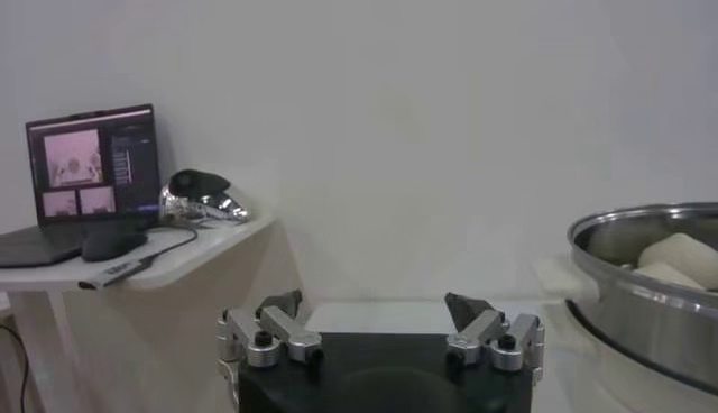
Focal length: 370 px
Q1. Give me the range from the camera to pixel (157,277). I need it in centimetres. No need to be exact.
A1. I'd estimate 47 centimetres.

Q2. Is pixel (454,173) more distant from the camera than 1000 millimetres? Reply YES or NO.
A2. NO

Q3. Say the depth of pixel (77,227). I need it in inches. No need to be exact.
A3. Approximately 32 inches.

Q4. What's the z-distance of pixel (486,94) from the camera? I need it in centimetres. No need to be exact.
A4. Looks like 66 centimetres.

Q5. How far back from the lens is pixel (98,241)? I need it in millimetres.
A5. About 575 millimetres.

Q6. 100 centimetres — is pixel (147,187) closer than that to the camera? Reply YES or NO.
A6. YES

